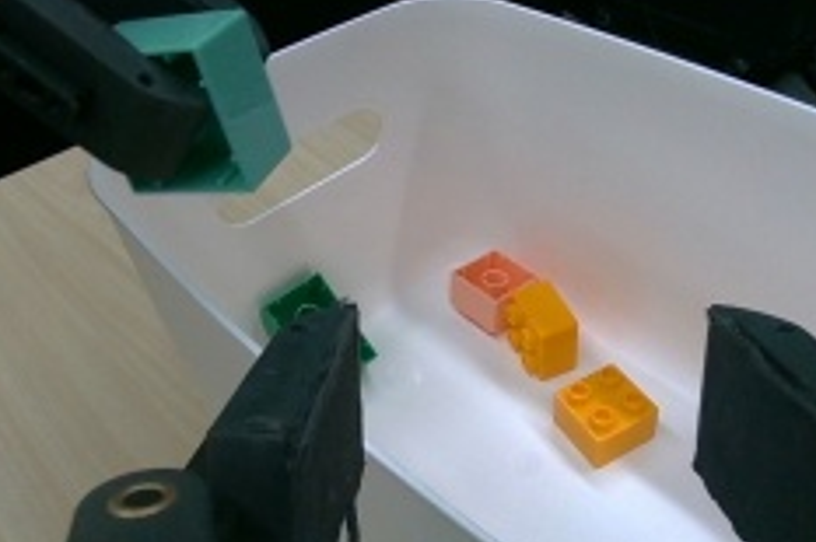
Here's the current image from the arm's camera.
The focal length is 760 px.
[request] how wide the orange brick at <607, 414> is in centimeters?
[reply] Roughly 3.4 cm
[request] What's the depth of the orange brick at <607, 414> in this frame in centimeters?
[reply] Roughly 31.3 cm
